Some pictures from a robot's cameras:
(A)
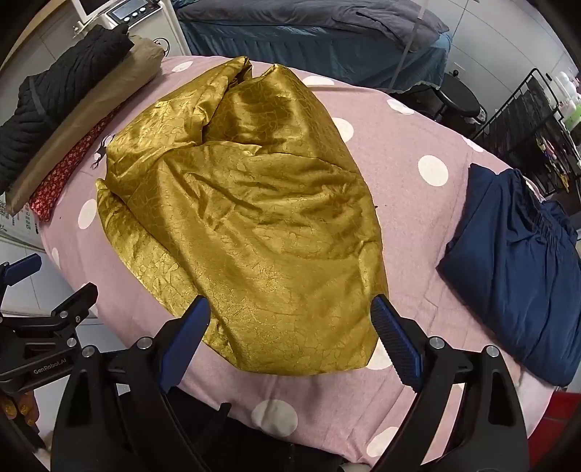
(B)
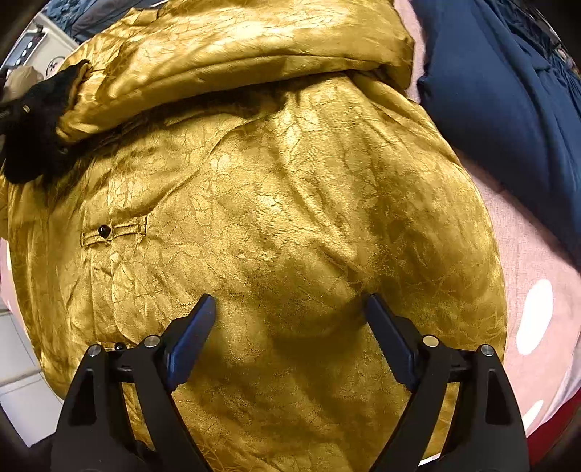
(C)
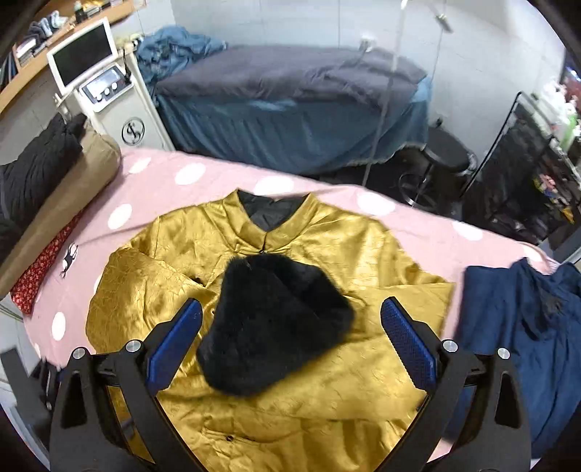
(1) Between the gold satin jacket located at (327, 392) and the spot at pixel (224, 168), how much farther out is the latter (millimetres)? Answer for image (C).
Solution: 254 mm
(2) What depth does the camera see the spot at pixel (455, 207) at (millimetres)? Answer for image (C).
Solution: 1042 mm
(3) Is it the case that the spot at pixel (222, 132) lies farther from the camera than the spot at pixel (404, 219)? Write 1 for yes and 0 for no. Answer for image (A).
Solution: 0
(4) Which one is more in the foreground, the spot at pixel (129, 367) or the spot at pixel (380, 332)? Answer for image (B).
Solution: The spot at pixel (129, 367)
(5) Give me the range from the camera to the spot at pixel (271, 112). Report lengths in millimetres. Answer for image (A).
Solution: 273 mm
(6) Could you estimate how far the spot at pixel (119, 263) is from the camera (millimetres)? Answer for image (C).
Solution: 262 mm
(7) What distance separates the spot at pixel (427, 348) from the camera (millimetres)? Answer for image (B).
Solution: 65 mm
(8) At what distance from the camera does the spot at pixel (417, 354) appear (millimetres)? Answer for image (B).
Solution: 66 mm
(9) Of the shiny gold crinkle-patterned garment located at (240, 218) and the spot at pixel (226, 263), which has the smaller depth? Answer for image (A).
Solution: The spot at pixel (226, 263)
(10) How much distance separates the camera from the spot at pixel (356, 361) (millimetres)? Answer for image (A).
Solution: 271 mm
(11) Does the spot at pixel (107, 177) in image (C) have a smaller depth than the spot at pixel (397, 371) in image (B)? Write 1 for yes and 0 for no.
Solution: 0
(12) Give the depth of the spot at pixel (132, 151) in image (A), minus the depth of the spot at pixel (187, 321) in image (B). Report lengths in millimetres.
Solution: 167 mm
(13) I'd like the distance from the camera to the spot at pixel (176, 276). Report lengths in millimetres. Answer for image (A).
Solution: 282 mm
